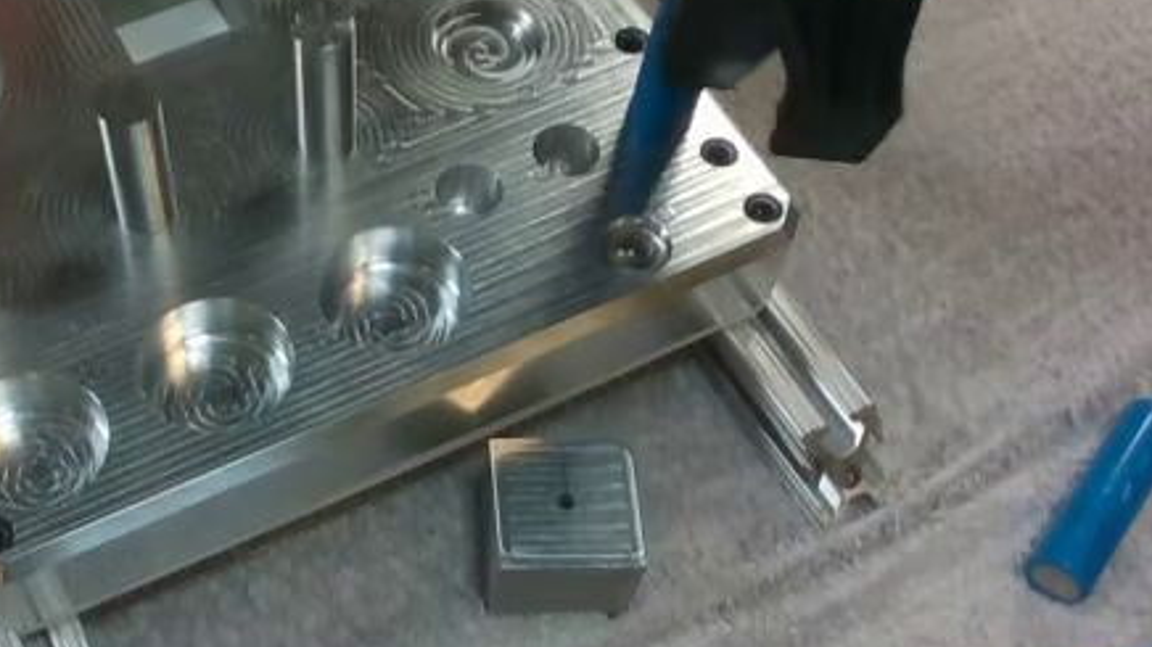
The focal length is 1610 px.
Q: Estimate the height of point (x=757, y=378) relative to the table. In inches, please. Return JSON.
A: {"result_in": 0.8}
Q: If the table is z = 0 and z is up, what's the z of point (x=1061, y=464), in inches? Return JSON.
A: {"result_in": 0.0}
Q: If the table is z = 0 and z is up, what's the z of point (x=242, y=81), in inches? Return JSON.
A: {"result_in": 2.3}
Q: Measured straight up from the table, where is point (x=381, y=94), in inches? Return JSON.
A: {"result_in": 2.2}
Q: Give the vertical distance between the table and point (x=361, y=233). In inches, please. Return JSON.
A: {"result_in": 2.2}
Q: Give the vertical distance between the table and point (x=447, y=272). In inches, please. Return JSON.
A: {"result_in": 2.2}
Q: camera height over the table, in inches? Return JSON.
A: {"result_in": 15.9}
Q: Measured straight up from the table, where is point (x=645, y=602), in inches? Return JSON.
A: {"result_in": 0.0}
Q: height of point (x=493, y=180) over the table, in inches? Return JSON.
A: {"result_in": 2.2}
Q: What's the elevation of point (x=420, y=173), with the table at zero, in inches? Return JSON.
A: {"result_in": 2.2}
